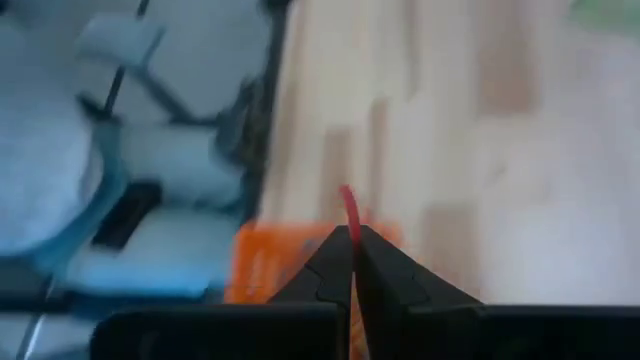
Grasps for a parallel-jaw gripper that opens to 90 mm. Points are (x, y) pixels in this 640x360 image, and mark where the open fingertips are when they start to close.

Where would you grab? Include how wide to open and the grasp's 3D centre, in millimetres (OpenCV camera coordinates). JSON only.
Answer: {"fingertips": [[213, 126], [265, 174]], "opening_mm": 80, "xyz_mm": [-75, -30, 292]}

